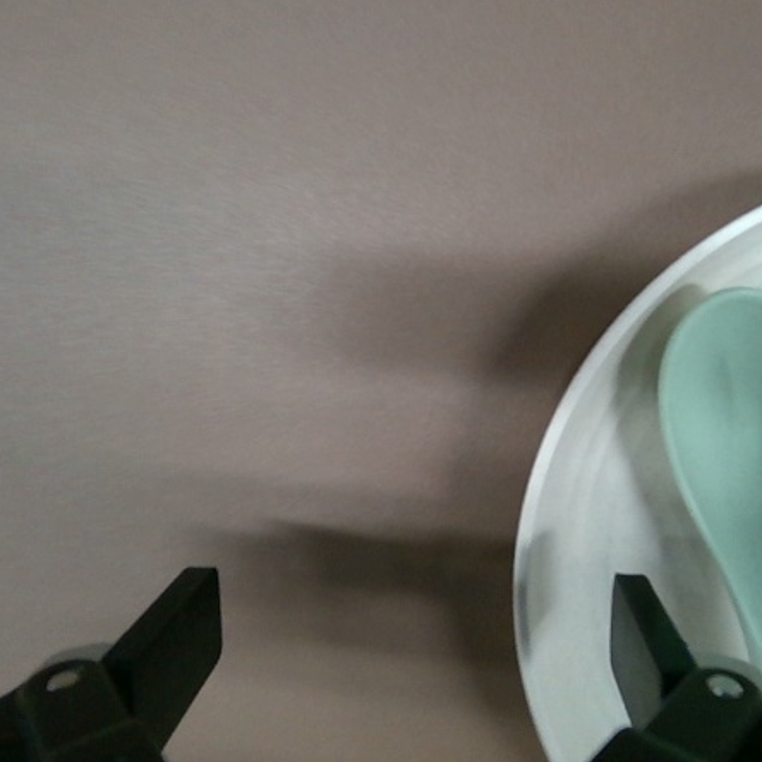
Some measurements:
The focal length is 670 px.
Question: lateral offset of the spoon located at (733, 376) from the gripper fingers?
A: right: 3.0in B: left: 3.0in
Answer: A

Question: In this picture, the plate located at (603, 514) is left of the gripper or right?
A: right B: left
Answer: A

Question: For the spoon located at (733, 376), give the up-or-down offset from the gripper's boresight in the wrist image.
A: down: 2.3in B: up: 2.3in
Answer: B

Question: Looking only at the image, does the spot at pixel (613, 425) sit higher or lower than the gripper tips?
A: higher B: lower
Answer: A

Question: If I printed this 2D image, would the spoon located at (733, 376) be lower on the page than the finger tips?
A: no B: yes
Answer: A

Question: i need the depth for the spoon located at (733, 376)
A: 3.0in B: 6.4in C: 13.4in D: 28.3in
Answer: B

